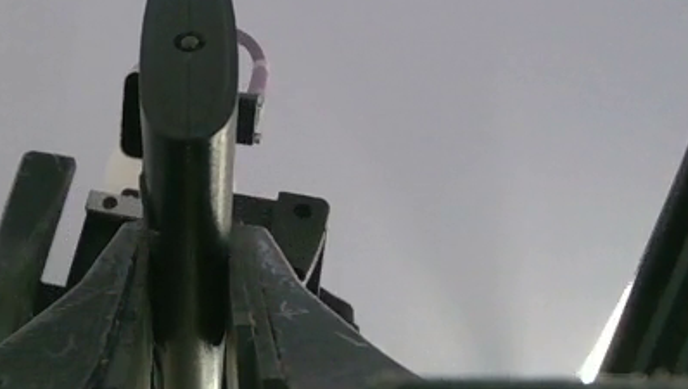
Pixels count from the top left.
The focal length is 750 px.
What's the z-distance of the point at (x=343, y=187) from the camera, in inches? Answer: approx. 34.9 inches
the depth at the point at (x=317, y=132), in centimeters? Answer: approx. 85.6 centimeters
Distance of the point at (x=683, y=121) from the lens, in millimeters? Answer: approx. 941 millimeters
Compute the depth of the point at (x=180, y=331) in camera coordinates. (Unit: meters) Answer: approx. 0.131 meters
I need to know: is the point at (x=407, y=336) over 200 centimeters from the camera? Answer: no
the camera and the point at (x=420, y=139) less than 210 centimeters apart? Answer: yes
